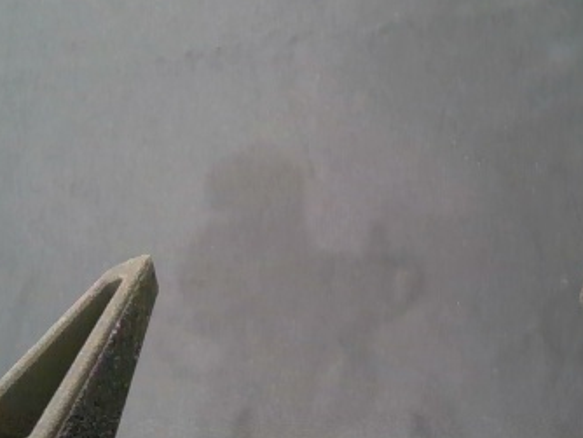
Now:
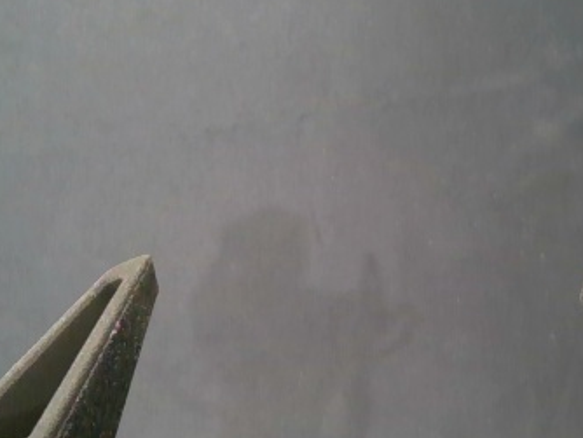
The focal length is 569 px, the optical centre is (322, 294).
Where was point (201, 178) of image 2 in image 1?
[183, 108]
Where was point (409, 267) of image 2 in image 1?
[411, 206]
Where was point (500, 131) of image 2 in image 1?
[512, 56]
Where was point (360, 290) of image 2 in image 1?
[358, 231]
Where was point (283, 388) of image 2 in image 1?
[275, 336]
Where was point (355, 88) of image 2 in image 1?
[352, 6]
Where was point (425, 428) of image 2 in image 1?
[426, 378]
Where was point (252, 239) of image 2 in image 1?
[239, 175]
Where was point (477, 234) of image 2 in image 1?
[485, 170]
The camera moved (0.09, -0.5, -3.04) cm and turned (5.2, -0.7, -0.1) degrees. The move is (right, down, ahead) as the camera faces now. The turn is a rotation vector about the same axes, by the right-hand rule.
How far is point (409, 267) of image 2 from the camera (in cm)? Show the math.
In image 1: (411, 206)
Lens distortion: small
With the camera's turn undone = (411, 206) rotated by (-5.2, 0.7, 0.1) degrees = (417, 258)
Shift in y = 258 − 267 = -9 px, too small to triangulate
Depth ≈ 40.9 cm
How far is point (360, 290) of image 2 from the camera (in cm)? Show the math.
In image 1: (358, 231)
Lens distortion: small
With the camera's turn undone = (358, 231) rotated by (-5.2, 0.7, 0.1) degrees = (365, 283)
Shift in y = 283 − 290 = -7 px, too small to triangulate
Depth ≈ 40.3 cm
